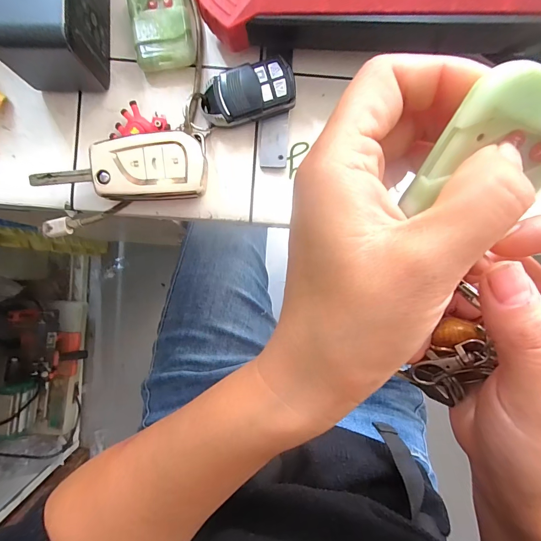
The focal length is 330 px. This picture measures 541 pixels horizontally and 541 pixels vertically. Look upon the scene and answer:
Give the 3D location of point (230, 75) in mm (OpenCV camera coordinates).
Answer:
(-25, -122, 208)

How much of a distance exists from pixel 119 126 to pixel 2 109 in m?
0.080

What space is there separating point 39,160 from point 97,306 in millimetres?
801

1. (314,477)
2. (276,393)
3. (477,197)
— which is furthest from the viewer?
(314,477)

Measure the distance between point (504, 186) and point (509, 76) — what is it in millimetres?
33

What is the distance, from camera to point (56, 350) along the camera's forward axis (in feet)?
2.721

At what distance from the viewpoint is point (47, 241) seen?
0.664 m

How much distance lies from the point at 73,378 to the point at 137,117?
854mm

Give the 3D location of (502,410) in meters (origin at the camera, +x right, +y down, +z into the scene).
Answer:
(0.087, 0.052, 0.125)

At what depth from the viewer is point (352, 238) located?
95mm

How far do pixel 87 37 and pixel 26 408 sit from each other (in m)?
0.867

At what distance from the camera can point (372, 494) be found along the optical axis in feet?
0.963

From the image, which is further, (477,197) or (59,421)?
(59,421)

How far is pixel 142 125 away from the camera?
0.701 feet

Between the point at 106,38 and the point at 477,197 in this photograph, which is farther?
the point at 106,38

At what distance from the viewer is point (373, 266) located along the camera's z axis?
0.093 metres

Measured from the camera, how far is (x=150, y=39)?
21.3 centimetres

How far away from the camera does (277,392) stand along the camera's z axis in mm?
115

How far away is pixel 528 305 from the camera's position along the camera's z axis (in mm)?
112

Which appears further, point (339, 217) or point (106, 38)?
point (106, 38)

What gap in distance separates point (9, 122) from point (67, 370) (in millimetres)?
795

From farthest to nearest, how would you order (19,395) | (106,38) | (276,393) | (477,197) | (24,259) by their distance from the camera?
(24,259) → (19,395) → (106,38) → (276,393) → (477,197)

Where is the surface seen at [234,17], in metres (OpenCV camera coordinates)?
(-0.021, -0.145, 0.192)
